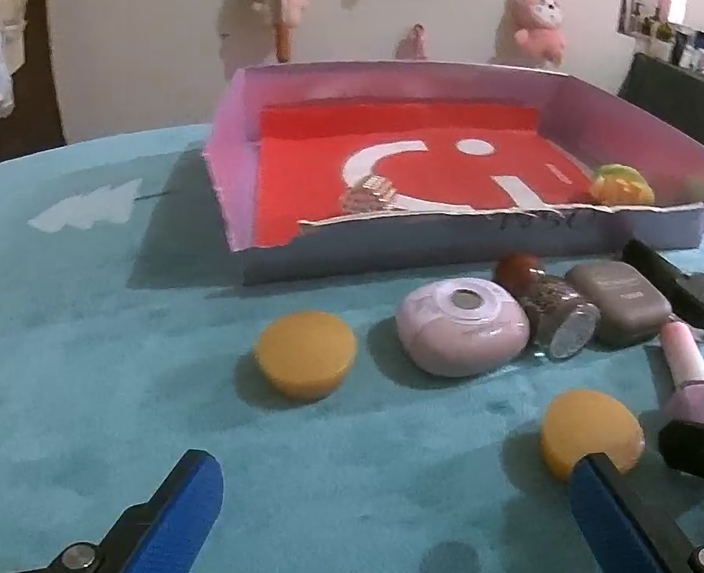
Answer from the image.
**Estimate the camera's range to pixel 78,418.
A: 7.1 cm
B: 16.2 cm
C: 10.7 cm**
B

**am i right that pixel 48,517 is further from camera than pixel 368,49
A: Yes
B: No**
B

**I'm wondering how far pixel 89,81 is from pixel 645,89.
A: 171.1 cm
B: 91.6 cm
C: 49.0 cm**
A

**Seen from the camera, which is farther off, pixel 645,89 or pixel 464,375?
A: pixel 645,89
B: pixel 464,375**
A

**Please compute the straight-line distance between pixel 368,49 and pixel 78,418.
A: 580.5 cm
B: 61.1 cm
C: 129.4 cm
D: 274.1 cm**
C

